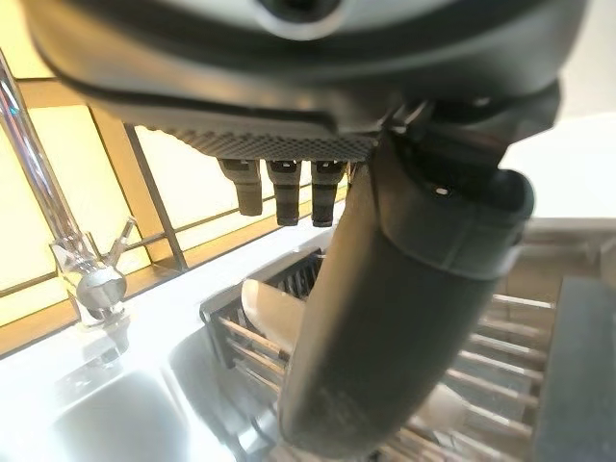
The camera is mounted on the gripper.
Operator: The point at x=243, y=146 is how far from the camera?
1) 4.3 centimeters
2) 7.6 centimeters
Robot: 2)
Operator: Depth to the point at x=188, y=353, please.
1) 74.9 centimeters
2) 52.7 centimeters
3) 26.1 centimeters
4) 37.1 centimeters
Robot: 4)
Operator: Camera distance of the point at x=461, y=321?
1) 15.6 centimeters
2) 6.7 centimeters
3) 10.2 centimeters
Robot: 2)
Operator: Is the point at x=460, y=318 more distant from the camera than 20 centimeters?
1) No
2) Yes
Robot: 1)
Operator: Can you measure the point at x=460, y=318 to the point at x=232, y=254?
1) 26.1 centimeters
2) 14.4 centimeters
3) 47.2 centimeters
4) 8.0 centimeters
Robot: 3)
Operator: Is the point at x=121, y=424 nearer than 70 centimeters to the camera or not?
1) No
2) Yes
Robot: 2)
